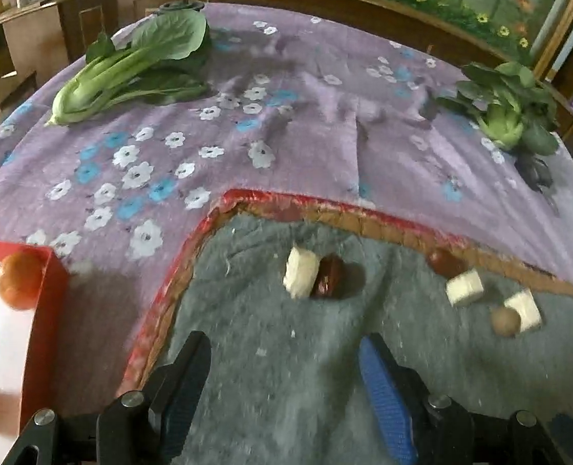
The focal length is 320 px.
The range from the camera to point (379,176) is 256 millimetres.
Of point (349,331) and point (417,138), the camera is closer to point (349,331).
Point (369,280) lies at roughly 189 millimetres from the camera.
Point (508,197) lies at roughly 289 millimetres from the camera.
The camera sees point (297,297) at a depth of 178 millimetres.
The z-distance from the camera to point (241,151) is 248 millimetres.
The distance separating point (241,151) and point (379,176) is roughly 116 millimetres.
